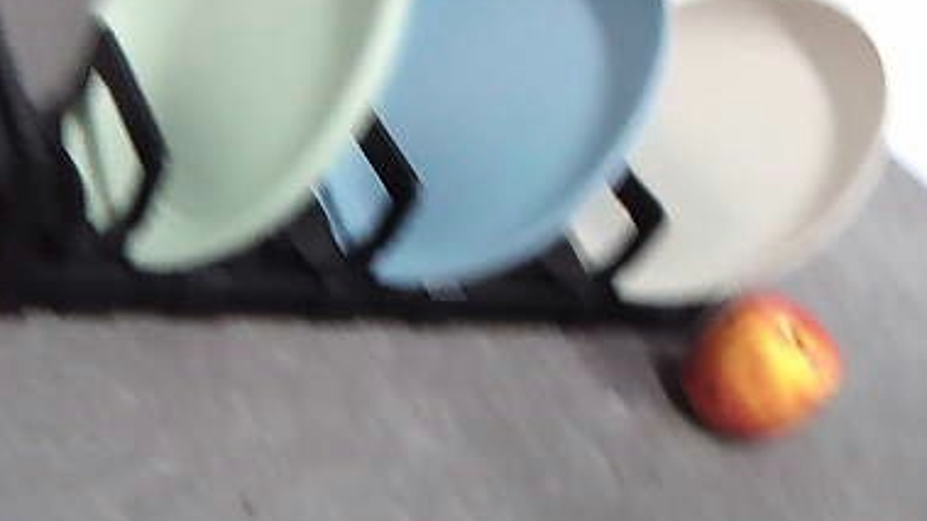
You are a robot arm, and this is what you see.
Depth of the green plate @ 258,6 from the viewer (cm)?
Approx. 48.2 centimeters.
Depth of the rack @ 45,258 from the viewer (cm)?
Approx. 43.0 centimeters.
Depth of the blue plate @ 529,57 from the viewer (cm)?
Approx. 52.7 centimeters.
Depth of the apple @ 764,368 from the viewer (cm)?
Approx. 54.1 centimeters.
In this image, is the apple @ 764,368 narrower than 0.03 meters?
No.
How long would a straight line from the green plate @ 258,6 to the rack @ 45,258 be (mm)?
Approx. 148 millimeters.
